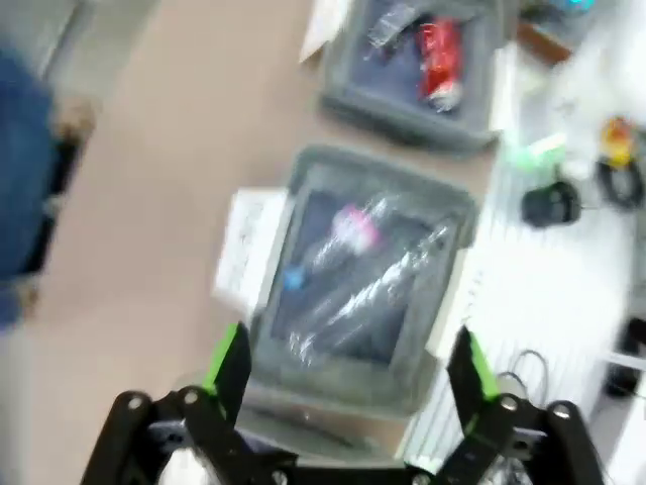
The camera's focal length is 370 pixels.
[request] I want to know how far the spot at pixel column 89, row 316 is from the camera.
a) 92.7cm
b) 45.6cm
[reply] b) 45.6cm
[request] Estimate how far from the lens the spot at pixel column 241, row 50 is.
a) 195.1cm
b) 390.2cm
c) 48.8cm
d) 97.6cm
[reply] c) 48.8cm
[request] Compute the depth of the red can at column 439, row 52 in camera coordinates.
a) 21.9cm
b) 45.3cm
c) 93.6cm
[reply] b) 45.3cm
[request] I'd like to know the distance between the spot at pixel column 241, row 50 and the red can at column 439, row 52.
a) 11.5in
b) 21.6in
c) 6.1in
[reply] a) 11.5in
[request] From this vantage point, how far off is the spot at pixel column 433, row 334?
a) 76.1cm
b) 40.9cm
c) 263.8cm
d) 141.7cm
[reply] b) 40.9cm
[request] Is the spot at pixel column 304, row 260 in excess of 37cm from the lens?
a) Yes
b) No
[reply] a) Yes
